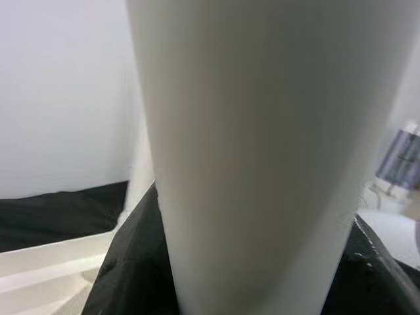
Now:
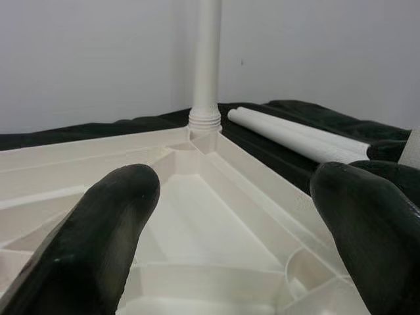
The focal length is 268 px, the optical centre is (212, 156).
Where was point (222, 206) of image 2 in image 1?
out of view
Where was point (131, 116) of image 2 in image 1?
[42, 194]
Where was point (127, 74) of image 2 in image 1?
[42, 148]
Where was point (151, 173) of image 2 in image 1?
on the gripper
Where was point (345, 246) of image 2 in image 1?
on the gripper
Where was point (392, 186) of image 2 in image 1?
on the gripper
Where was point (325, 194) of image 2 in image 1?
on the gripper
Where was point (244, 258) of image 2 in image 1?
out of view
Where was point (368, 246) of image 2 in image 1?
on the gripper
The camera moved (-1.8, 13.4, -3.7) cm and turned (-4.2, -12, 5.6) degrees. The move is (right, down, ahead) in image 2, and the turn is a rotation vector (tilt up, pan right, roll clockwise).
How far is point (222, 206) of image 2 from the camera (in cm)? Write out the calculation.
Match in image 1: out of view, so can't triangulate
Depth ≈ 32.3 cm
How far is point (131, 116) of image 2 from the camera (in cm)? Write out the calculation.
Match in image 1: (42, 194)
Lens distortion: small
With the camera's turn undone = (42, 194) rotated by (4.2, 12, -5.6) degrees = (116, 183)
Parallax in y = 183 − 116 = 67 px
Pixels from centre = 183 − 156 = 27 px
Depth = (focal length × move down − pixels from centre × move ahead) / parallax = (268 × 13.4 − 27 × (-3.7)) / 67 = (3591.2 − (-99.9)) / 67 = 3691.1 / 67 = 55.1 cm
